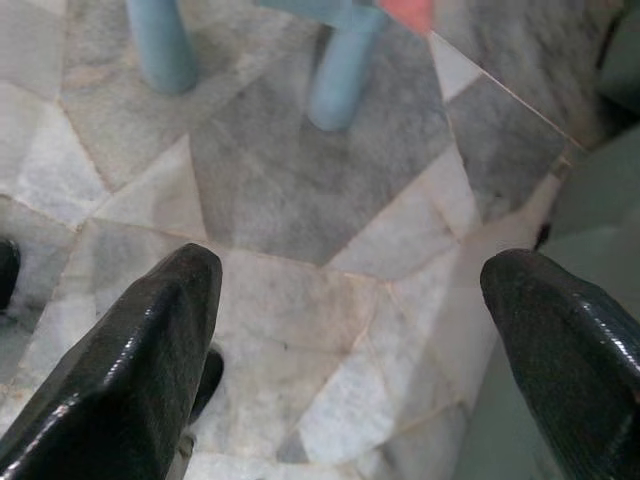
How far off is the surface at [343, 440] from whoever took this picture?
Looks like 67.2 cm.
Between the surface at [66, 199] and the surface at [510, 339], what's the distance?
They're about 70.0 cm apart.
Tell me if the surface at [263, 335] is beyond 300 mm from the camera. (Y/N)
Y
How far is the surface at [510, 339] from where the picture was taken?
Approximately 9.0 cm.
